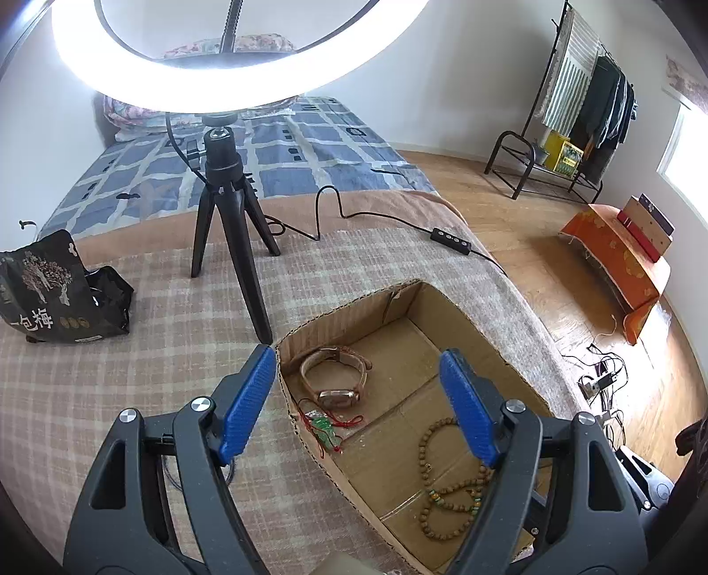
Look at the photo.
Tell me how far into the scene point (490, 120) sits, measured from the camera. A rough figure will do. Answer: 157 cm
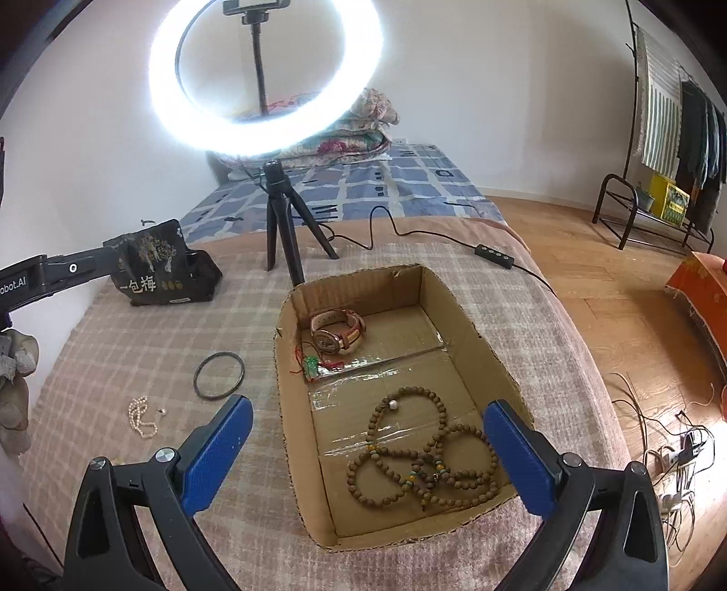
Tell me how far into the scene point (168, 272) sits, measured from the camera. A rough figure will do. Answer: 37 cm
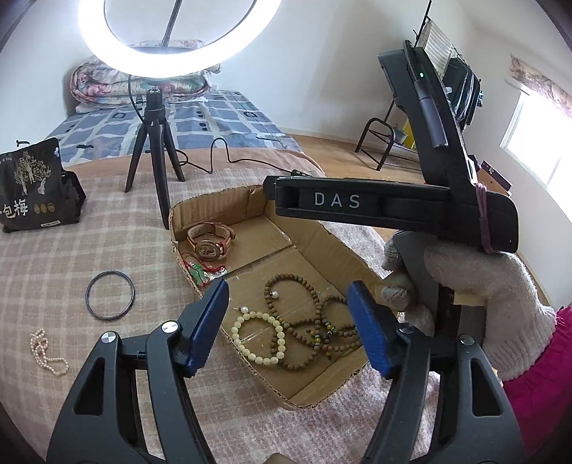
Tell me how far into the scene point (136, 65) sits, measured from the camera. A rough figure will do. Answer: 17 cm
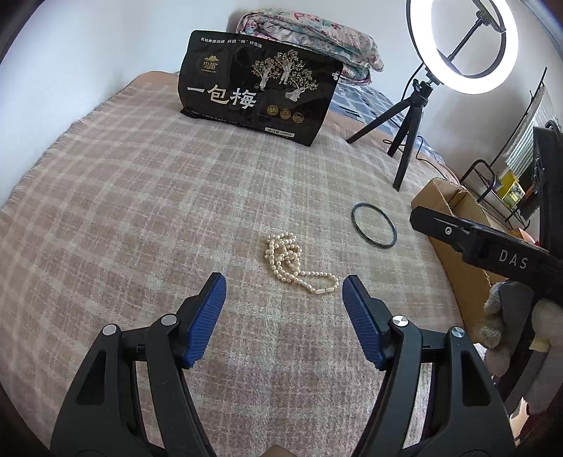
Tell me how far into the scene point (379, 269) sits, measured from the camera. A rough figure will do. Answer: 21 cm
